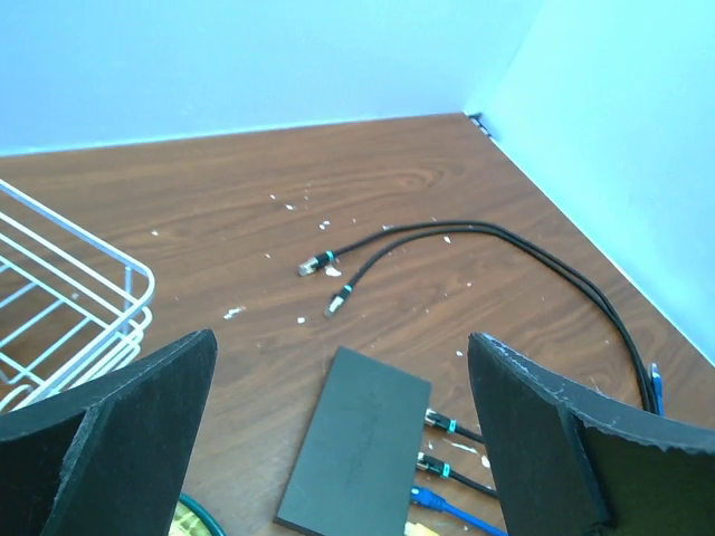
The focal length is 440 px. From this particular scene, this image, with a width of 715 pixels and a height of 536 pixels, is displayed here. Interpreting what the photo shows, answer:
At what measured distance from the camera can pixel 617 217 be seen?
29.10 inches

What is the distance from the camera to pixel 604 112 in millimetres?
714

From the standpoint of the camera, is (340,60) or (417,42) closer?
(340,60)

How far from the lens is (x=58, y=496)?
0.234 ft

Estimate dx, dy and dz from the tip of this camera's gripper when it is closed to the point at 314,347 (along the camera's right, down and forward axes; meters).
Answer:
(-0.043, 0.053, 0.296)

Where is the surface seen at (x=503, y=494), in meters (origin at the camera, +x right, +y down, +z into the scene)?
(0.036, 0.058, 0.113)

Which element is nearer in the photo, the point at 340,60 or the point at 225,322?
the point at 225,322

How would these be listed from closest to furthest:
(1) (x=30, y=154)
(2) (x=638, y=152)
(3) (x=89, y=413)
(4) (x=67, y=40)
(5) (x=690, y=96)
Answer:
(3) (x=89, y=413), (4) (x=67, y=40), (1) (x=30, y=154), (5) (x=690, y=96), (2) (x=638, y=152)

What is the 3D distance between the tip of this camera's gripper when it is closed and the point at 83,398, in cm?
7.8

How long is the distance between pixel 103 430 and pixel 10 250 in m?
0.435

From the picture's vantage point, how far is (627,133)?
2.280 ft

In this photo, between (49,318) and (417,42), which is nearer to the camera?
(49,318)

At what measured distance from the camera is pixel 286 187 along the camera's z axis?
1.895ft

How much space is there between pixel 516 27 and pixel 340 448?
0.758 metres

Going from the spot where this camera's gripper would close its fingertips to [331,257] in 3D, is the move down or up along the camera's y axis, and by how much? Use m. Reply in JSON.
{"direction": "up", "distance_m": 0.041}

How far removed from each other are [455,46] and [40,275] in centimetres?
66.9

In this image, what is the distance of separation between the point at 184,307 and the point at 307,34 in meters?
0.384

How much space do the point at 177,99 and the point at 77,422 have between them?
0.552 m

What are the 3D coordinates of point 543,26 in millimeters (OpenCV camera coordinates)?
(316, -434, 761)

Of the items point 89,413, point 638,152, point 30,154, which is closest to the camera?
point 89,413

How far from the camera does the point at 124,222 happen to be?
467 millimetres

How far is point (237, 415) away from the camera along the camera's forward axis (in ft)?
1.246

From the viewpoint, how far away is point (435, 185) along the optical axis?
679 millimetres

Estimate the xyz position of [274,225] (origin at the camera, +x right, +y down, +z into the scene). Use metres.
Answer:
(-0.110, -0.056, 0.530)

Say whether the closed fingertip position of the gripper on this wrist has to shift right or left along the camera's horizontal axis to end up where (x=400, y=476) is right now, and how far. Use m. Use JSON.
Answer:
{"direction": "right", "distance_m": 0.038}

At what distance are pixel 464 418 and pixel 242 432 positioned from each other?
220 mm

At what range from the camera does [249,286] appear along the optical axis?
0.465 metres
